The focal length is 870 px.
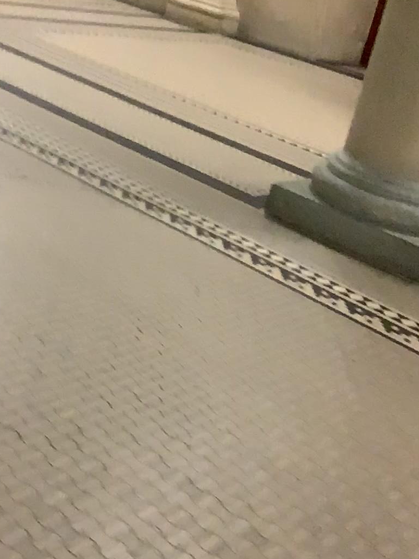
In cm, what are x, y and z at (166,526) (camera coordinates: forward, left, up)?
(151, 8, -43)

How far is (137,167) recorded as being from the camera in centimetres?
360

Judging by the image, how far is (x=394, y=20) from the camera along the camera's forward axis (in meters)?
3.01

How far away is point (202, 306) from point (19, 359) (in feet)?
2.13

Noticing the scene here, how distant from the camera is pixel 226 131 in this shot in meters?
4.48

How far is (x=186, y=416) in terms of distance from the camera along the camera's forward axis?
1880 millimetres

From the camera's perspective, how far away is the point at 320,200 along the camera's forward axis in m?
3.23

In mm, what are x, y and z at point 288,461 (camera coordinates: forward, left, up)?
(1797, -163, -376)

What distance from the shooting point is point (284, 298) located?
2.61 m

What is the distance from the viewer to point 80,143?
3782 millimetres

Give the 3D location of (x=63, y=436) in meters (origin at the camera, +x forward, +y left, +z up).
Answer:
(1.70, 0.29, -0.31)

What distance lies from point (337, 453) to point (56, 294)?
2.83ft

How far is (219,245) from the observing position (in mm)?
2924

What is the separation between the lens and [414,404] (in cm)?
216
